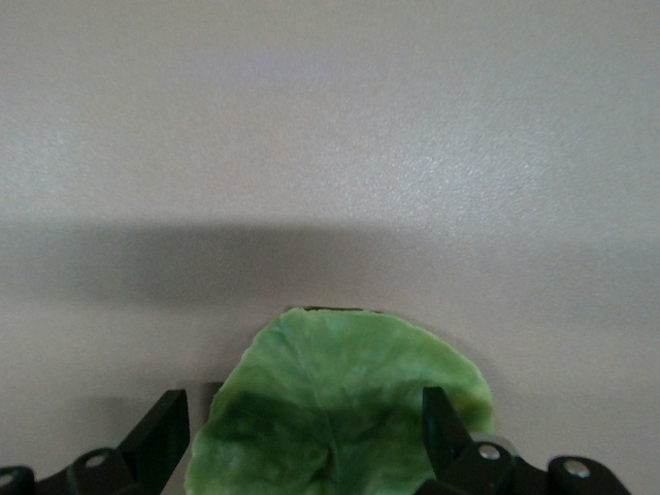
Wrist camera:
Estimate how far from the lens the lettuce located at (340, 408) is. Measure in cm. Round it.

Roughly 14 cm.

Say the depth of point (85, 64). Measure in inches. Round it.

Roughly 6 in.

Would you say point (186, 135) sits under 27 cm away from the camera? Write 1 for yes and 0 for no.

1

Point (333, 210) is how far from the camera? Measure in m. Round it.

Roughly 0.15 m.

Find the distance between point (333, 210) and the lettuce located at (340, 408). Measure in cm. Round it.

Roughly 7 cm.

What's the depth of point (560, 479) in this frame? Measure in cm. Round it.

Roughly 9 cm.

